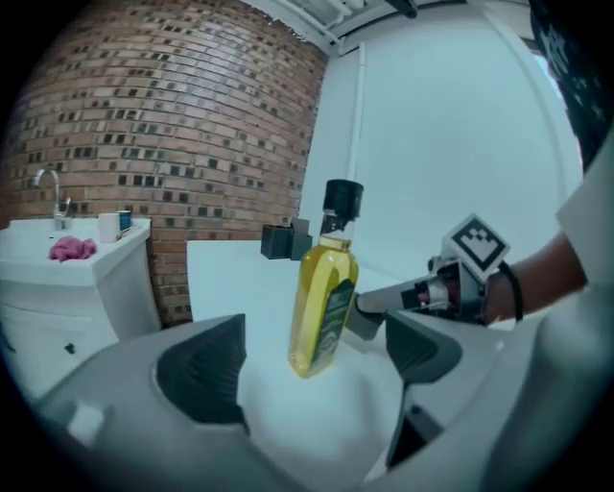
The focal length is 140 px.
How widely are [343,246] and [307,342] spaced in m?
0.09

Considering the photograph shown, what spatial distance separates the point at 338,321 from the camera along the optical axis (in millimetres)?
116

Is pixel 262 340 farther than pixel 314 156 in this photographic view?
No

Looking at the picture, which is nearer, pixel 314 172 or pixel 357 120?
pixel 357 120

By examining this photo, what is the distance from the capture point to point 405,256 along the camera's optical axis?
505 mm

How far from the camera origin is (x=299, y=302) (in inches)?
4.49

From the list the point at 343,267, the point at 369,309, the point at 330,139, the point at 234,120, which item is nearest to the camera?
the point at 343,267

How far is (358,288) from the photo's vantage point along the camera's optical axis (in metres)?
0.39

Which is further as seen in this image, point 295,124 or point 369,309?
point 295,124

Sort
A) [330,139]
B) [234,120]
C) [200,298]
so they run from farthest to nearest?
[330,139] → [234,120] → [200,298]

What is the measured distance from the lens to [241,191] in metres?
0.69

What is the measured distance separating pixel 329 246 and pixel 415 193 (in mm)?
567

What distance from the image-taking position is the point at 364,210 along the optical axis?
634mm

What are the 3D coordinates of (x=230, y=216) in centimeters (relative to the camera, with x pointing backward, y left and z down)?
(-69.1, 42.8, -13.8)

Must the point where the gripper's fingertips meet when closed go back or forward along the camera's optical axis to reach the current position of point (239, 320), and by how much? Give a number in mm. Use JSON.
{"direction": "back", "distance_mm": 38}

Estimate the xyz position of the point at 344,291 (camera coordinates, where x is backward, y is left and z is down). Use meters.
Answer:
(-0.107, -0.025, 0.038)

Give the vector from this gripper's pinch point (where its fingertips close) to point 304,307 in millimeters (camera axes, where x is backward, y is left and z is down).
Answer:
(0, 14, -1)

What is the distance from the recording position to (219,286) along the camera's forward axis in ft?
0.90

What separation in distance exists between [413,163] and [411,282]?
0.57m

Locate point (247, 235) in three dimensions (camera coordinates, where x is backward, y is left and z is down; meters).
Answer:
(-0.776, 0.371, -0.040)

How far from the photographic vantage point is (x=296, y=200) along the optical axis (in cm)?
93.8

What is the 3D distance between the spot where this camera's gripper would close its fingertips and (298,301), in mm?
21

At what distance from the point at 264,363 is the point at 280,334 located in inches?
2.19

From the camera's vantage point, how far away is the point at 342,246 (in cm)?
10.6

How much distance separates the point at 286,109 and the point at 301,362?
1.12 meters

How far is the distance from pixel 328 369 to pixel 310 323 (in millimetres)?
97

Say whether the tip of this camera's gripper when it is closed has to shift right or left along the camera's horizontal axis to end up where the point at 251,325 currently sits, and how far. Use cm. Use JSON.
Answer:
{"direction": "left", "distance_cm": 10.4}
